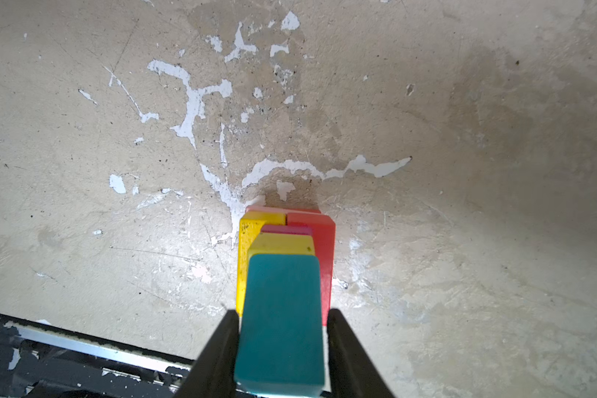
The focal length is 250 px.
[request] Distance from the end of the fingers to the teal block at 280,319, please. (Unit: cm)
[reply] 0.6 cm
